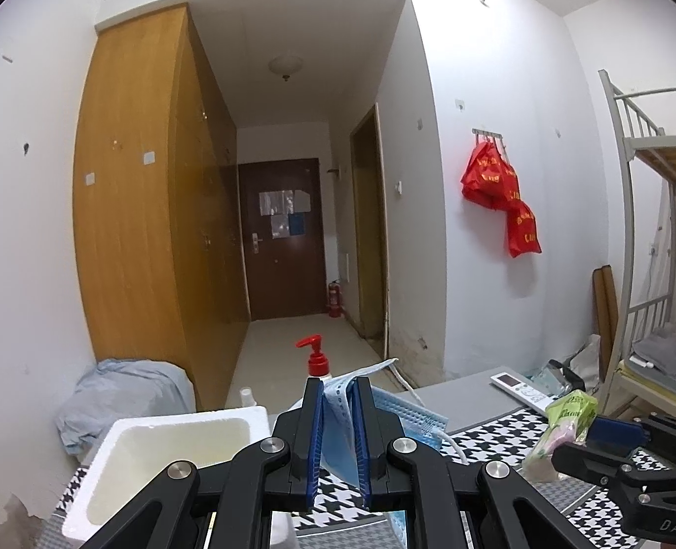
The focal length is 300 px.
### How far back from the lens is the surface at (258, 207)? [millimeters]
Around 3730 mm.

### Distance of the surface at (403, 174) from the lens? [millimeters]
That's 1764 mm.

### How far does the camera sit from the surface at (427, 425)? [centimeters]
About 11.4 cm from the camera.

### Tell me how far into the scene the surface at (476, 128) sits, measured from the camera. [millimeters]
Approximately 1332 mm.

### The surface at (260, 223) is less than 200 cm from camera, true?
no

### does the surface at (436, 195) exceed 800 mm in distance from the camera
yes

